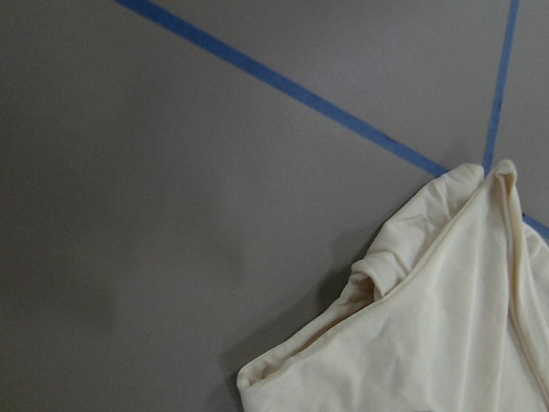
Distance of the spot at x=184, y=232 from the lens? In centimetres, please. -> 21 centimetres.
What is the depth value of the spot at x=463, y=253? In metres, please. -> 0.27 metres.
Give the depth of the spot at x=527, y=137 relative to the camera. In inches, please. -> 13 inches.
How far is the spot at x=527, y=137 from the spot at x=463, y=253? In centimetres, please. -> 14 centimetres.
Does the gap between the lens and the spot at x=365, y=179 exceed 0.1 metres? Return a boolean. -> True
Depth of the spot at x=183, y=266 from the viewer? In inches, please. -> 8 inches.
